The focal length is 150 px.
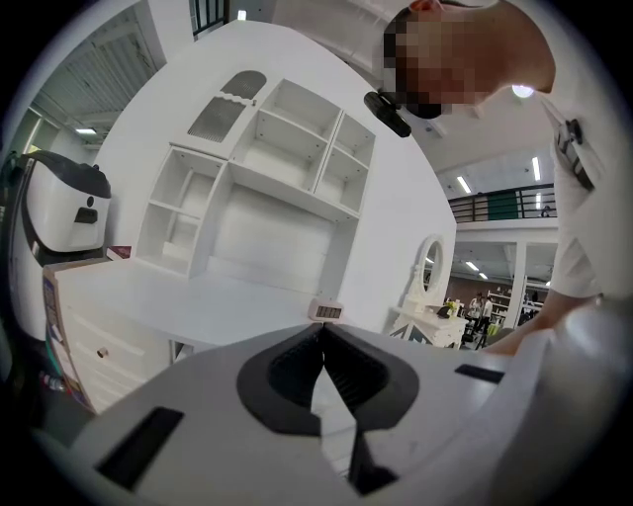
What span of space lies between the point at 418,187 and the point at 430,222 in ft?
1.400

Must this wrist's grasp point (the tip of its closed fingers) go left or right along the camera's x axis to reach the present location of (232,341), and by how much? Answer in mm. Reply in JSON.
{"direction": "left", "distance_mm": 189}

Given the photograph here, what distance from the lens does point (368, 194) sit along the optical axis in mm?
1050

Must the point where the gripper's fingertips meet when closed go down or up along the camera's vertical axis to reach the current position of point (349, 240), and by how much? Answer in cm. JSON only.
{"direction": "up", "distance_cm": 11.7}

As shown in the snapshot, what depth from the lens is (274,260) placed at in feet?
2.871

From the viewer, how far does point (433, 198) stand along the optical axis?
1463 millimetres

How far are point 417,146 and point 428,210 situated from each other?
0.795 m

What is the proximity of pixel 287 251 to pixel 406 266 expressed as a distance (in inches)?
43.14

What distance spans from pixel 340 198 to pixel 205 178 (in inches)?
34.20

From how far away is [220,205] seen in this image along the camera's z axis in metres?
0.617

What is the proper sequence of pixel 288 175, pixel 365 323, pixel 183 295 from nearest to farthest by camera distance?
pixel 183 295 < pixel 288 175 < pixel 365 323

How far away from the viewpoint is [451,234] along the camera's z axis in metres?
1.702

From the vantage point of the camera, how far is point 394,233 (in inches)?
46.77

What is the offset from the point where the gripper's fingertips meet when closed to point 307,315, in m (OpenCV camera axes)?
(-0.055, 0.198, 0.448)

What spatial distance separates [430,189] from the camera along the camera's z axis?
1437 millimetres

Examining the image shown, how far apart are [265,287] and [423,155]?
216.4 centimetres

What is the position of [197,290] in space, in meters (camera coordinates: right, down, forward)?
(-0.423, 0.133, 0.427)

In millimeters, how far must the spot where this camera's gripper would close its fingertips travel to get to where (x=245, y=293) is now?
591

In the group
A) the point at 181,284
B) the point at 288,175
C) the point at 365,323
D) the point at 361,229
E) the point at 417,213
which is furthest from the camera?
the point at 417,213

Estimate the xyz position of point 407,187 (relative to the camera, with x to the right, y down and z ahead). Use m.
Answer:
(0.853, -0.623, 1.246)

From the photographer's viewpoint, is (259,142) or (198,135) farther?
(259,142)

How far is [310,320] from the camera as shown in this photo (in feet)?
1.698

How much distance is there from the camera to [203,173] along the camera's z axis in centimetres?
62.4

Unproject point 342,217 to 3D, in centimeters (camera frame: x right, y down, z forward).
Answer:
(14.0, -20.2, 86.4)

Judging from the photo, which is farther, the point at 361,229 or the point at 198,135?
the point at 361,229

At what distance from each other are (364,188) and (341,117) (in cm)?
46.5

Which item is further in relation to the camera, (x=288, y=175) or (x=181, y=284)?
(x=288, y=175)
